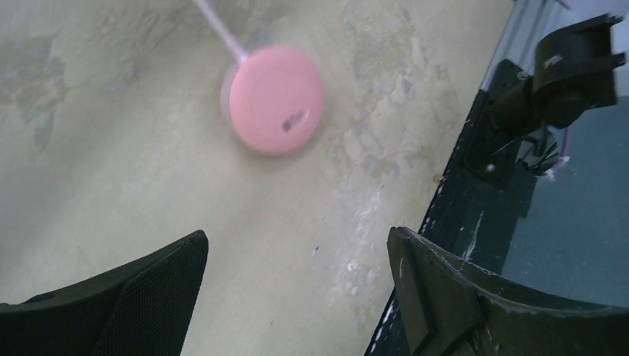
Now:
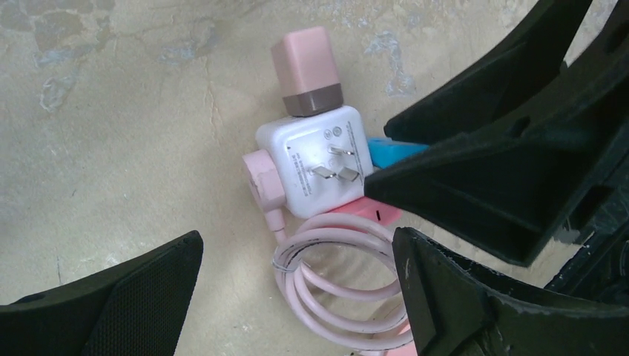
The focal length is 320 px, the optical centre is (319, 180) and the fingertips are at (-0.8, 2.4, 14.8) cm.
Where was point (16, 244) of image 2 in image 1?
[40, 239]
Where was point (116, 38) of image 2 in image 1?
[71, 89]
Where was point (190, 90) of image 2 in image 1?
[132, 107]
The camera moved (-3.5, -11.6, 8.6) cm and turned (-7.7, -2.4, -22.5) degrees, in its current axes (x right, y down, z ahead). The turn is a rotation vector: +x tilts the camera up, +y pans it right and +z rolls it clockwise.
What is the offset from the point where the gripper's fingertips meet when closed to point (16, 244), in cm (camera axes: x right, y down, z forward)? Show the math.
Same point in image 1: (40, 239)
Lens distortion: small
Without the rotation = (40, 239) rotated by (7.7, 2.4, 22.5) degrees = (68, 90)
Shift in y = 90 - 244 = -154 px
Pixels from centre = 90 - 180 = -90 px
Depth = (focal length · move down - pixels from centre · move ahead) / shift = (320 · (-11.6) - (-90) · 8.6) / (-154) = (-3712 - (-774)) / (-154) = -2938 / (-154) = 19.1 cm
Right of the camera ≈ -18.3 cm
Down from the camera ≈ 3.9 cm
From the fingertips = (right, down, depth) - fingertips = (-18.3, 3.9, 19.1) - (-0.8, 2.4, 14.8) = (-17.5, 1.5, 4.3) cm
Between the fingers? no
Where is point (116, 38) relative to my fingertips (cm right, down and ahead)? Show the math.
Same point in image 1: (71, 89)
Lens distortion: small
Without the rotation = (71, 89) rotated by (7.7, 2.4, 22.5) degrees = (139, -46)
Shift in y = -46 - 38 = -84 px
Pixels from centre = -46 - 180 = -226 px
Depth = (focal length · move down - pixels from centre · move ahead) / shift = (320 · (-11.6) - (-226) · 8.6) / (-84) = (-3712 - (-1943.6)) / (-84) = -1768.4 / (-84) = 21.1 cm
Right of the camera ≈ -13.6 cm
Down from the camera ≈ -9.5 cm
From the fingertips = (right, down, depth) - fingertips = (-13.6, -9.5, 21.1) - (-0.8, 2.4, 14.8) = (-12.8, -11.9, 6.3) cm
Between the fingers? no
